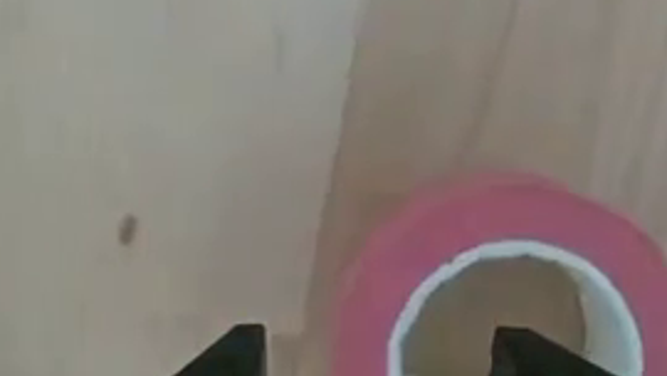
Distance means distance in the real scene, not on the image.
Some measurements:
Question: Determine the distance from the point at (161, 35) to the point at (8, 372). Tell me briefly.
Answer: They're about 2.9 inches apart.

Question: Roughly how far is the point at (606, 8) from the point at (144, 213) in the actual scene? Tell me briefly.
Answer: It comes to 3.8 inches.

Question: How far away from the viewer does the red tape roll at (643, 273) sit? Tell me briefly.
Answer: Close to 5.3 inches.

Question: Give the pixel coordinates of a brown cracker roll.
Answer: I can't see the brown cracker roll here.

